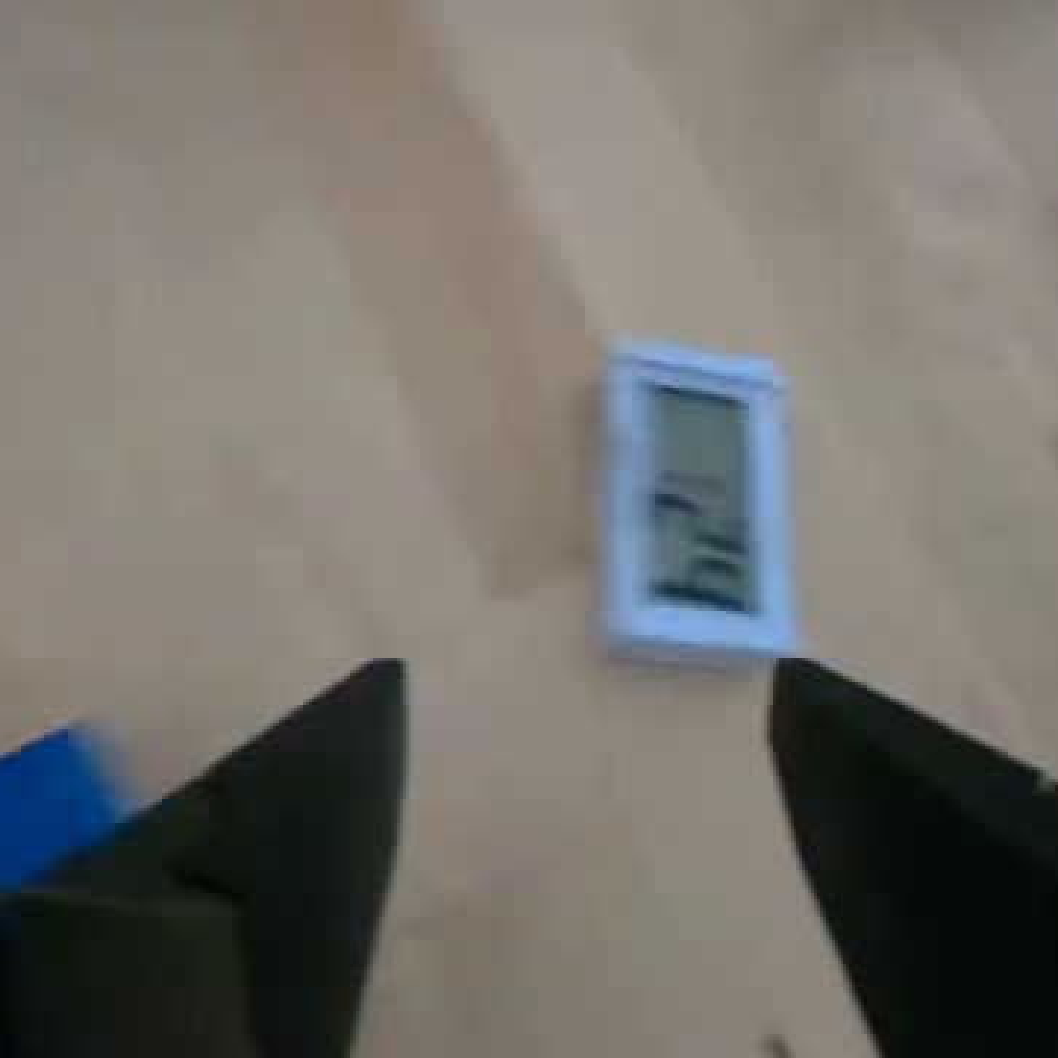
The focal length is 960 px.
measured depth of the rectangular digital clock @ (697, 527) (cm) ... 18.2
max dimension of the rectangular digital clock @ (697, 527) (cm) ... 6.3
